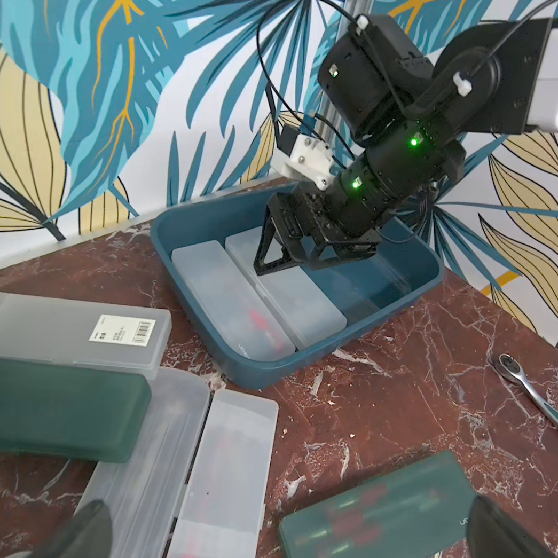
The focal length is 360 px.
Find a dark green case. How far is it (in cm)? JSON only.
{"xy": [1, 405], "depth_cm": 30.4}
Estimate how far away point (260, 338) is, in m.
0.417
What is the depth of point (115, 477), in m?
0.310
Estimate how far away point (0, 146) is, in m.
0.398
